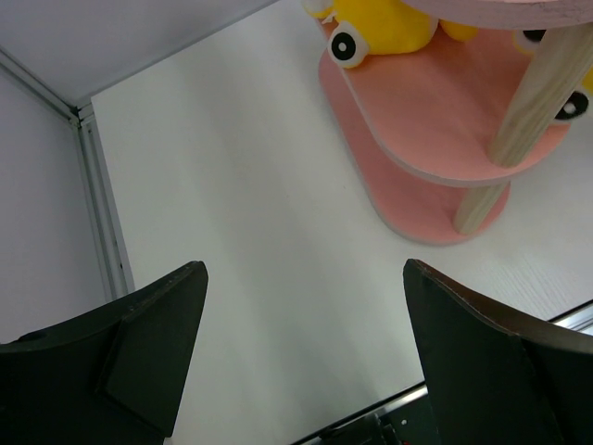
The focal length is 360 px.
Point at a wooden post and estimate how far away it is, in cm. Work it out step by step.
Pixel: (537, 88)
Opposite edges: (522, 81), (562, 105)
Span in the image = √((562 - 522)² + (105 - 81)²) = 47 px
Physical span ≈ 3.1 cm
Distance = focal length · physical span / span in the image = 360 · 3.1 / 47 = 23.7 cm
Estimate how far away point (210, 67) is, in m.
0.677
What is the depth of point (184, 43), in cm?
71.8
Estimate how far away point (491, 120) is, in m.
0.314
